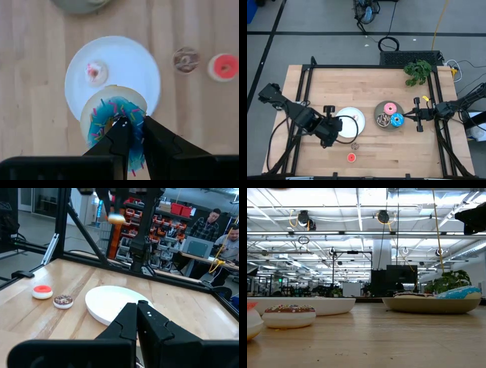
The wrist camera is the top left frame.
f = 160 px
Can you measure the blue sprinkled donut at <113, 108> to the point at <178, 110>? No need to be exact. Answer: 25 centimeters
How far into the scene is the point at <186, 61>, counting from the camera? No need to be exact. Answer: 30 centimeters
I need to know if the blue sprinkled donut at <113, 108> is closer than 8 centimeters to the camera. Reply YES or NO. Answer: NO
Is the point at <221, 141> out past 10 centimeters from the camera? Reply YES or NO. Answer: YES
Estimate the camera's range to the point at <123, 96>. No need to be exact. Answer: 10 centimeters
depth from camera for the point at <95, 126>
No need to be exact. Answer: 10 centimeters
